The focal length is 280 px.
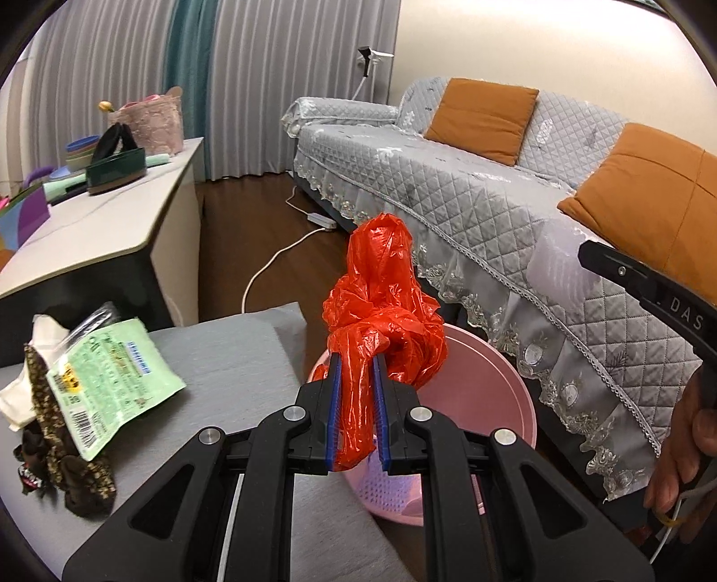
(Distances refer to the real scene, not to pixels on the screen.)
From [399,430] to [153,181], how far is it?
51.7 cm

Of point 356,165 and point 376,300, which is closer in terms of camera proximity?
point 376,300

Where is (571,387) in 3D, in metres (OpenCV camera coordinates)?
(0.362, 0.163, 0.347)

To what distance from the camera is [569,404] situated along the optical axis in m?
0.34

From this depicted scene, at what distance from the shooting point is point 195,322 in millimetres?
396

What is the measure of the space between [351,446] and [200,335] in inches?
8.30

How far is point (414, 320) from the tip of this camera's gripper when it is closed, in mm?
35

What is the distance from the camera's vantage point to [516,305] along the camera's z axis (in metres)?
0.44

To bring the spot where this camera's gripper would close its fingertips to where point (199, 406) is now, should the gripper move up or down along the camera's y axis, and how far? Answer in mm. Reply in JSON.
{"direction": "down", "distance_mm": 58}

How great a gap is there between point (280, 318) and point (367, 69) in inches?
81.36

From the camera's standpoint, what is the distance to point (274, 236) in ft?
3.60

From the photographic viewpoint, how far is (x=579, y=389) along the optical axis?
33.1 cm

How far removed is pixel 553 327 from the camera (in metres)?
0.38

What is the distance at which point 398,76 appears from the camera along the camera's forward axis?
1.68 metres

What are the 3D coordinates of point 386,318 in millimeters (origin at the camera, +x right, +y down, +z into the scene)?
(13, 13, 134)

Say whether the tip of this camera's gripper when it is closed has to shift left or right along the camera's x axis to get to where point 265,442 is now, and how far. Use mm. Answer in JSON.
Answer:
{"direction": "left", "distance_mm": 25}

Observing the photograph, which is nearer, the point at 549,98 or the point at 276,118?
the point at 549,98

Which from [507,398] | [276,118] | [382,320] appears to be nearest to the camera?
[382,320]

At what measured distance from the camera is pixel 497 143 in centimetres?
90.9

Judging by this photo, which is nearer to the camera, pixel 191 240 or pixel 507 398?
pixel 507 398

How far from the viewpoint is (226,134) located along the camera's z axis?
5.155 ft

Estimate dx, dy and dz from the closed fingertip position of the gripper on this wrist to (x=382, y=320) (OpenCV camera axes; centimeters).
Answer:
(1.2, -2.1, 0.2)

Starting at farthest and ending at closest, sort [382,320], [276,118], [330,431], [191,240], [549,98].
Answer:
1. [276,118]
2. [549,98]
3. [191,240]
4. [382,320]
5. [330,431]

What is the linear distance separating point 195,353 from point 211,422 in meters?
0.08

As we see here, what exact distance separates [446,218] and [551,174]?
0.68 metres

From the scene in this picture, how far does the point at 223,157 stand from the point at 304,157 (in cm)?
84.7

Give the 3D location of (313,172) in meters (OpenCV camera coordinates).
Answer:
(-0.215, -0.565, 1.201)
